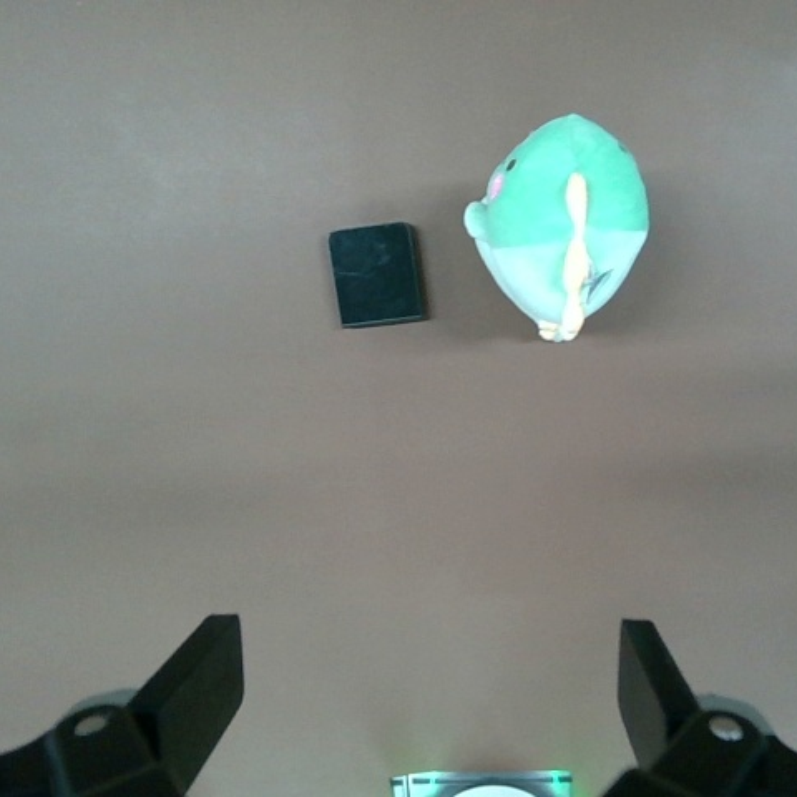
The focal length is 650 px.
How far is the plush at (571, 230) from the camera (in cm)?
40.5
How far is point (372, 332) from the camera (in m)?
0.58
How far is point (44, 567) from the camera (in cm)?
64.2
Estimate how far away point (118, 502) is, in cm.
62.3
